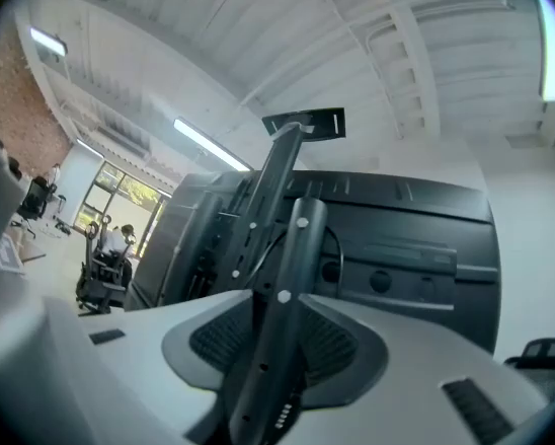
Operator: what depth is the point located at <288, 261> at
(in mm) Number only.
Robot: 187
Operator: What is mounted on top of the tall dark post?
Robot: A flat dark rectangular plate
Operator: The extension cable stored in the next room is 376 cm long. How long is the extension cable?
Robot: 376 cm
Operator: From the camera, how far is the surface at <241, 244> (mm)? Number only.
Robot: 272
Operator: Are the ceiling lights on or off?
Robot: The ceiling lights are on.
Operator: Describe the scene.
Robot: A low, wide-angle view looks up at the back of a large dark panel, with dark posts in front of it rising from a light-coloured surface. Above is a white ceiling with beams and lit strip lights. On the left are a brick wall, windows and some dark chairs or equipment in the background.
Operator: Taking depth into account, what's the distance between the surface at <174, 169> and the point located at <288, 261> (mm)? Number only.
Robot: 4419
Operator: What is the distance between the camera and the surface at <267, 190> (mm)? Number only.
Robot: 301
